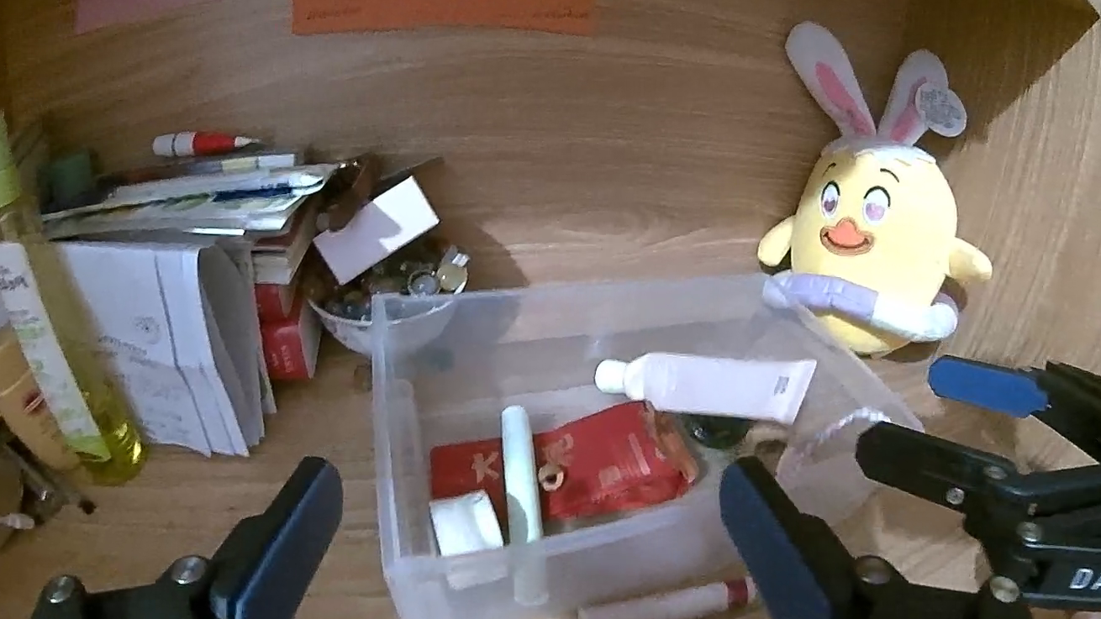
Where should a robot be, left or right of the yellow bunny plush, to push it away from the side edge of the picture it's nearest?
right

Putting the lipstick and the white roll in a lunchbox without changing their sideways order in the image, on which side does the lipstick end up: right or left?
right

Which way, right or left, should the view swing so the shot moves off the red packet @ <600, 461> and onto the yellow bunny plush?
right

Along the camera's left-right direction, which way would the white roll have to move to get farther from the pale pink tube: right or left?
left

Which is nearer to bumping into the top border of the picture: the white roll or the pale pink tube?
the pale pink tube

